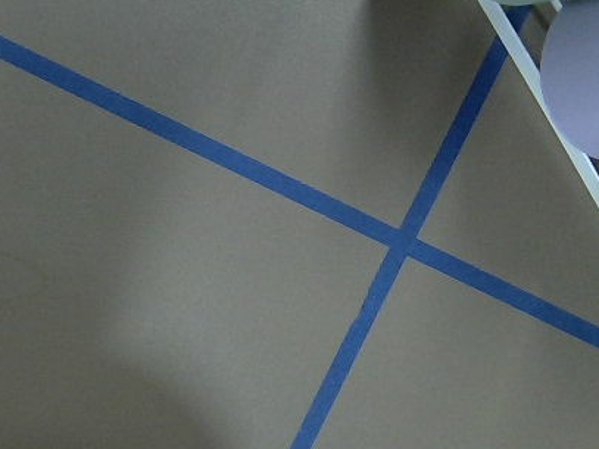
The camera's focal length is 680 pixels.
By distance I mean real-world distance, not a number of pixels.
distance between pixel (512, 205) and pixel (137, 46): 20.4 cm
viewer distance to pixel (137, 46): 32.3 cm
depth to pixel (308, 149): 34.0 cm
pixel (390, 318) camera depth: 35.3 cm
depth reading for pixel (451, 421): 36.3 cm
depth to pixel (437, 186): 35.1 cm
